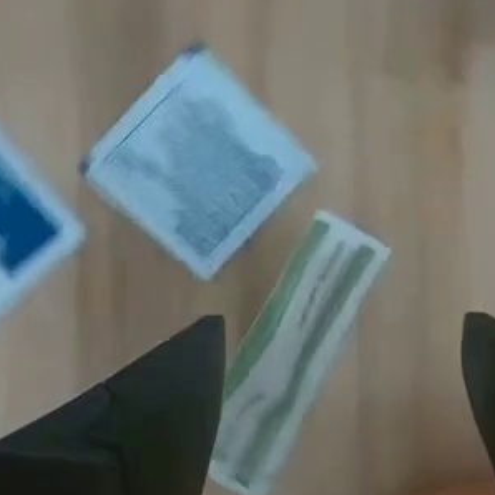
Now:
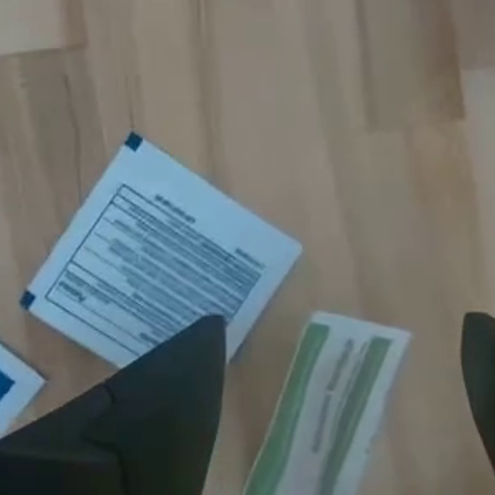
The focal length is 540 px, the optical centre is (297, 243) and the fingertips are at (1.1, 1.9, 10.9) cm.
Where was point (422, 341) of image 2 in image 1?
[399, 259]
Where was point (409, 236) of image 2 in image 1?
[404, 171]
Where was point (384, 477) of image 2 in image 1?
[350, 362]
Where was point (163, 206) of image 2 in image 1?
[210, 108]
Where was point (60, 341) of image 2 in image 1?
[105, 204]
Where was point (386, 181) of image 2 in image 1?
[393, 124]
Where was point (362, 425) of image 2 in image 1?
[341, 317]
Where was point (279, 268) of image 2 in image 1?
[296, 176]
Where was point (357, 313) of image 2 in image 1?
[352, 220]
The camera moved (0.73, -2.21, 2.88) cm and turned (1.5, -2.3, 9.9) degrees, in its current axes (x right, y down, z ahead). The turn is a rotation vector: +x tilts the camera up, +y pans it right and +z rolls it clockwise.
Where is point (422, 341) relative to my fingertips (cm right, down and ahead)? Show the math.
In image 1: (399, 259)
Lens distortion: small
Corrected for the turn = (399, 259) rotated by (-1.5, 2.3, -9.9) degrees = (424, 253)
Parallax in y = 253 - 341 = -88 px
Pixels from centre = 253 - 243 = 10 px
Depth = (focal length * move down - pixels from centre * move ahead) / parallax = (540 * (-2.21) - 10 * 2.88) / (-88) = (-1193.4 - 28.8) / (-88) = -1222.2 / (-88) = 13.9 cm
Right of the camera = (x - centre x) * depth / focal length = (422 - 297) * 13.9 / 540 = 3.2 cm
Down from the camera = (y - centre y) * depth / focal length = (341 - 243) * 13.9 / 540 = 2.5 cm
Offset = (right, down, depth) - fingertips = (3.2, 2.5, 13.9) - (1.1, 1.9, 10.9) = (2.1, 0.6, 3.0) cm
If I closed now, would that point be between the fingertips? no
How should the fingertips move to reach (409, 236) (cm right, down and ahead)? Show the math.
In image 1: (404, 171)
Lens distortion: small
Corrected for the turn = (404, 171) rotated by (-1.5, 2.3, -9.9) degrees = (413, 165)
Parallax in y = 165 - 236 = -71 px
Pixels from centre = 165 - 243 = -78 px
Depth = (focal length * move down - pixels from centre * move ahead) / parallax = (540 * (-2.21) - (-78) * 2.88) / (-71) = (-1193.4 - (-224.64)) / (-71) = -968.76 / (-71) = 13.6 cm
Right of the camera = (x - centre x) * depth / focal length = (409 - 297) * 13.6 / 540 = 2.8 cm
Down from the camera = (y - centre y) * depth / focal length = (236 - 243) * 13.6 / 540 = -0.2 cm
Offset = (right, down, depth) - fingertips = (2.8, -0.2, 13.6) - (1.1, 1.9, 10.9) = (1.7, -2.1, 2.7) cm
If I closed now, would that point be between the fingertips? no
